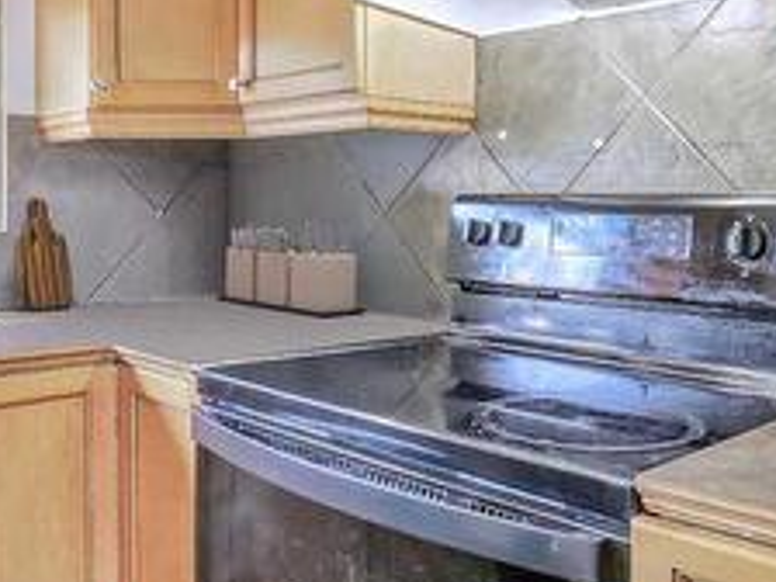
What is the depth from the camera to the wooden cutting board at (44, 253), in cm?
213.5
